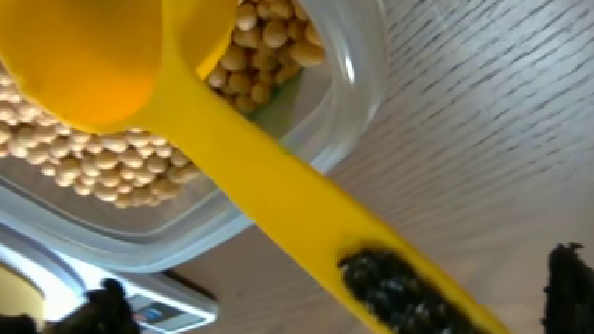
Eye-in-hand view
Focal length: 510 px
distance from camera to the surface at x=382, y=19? About 8.8 centimeters.
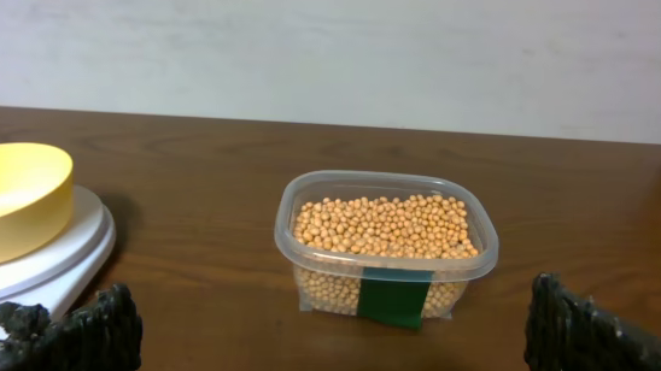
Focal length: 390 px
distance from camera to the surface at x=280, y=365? About 26.6 centimeters.
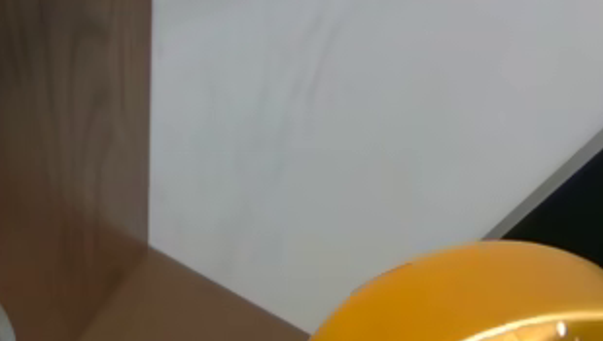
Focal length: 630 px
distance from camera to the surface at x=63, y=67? About 46.7 centimeters.
